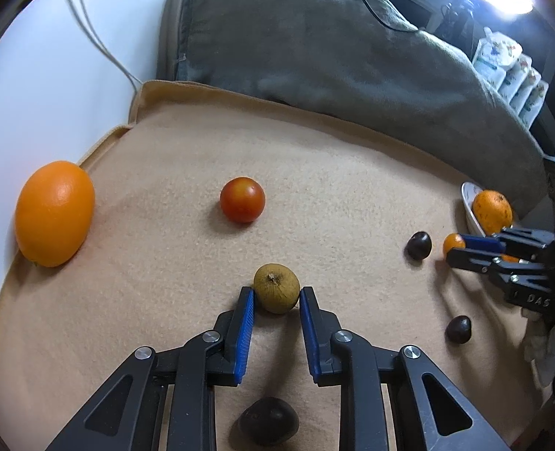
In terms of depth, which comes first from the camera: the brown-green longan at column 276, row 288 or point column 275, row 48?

Going with the brown-green longan at column 276, row 288.

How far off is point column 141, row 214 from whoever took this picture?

5.6 inches from the camera.

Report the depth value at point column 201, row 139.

Roughly 8.2 inches from the viewpoint.

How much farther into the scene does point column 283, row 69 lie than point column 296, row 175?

Close to 1.3 inches.

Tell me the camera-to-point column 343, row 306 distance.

That's 5.2 inches.

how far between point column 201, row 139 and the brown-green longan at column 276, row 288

About 6.7 inches apart.

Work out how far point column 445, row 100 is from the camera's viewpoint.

Around 8.2 inches.

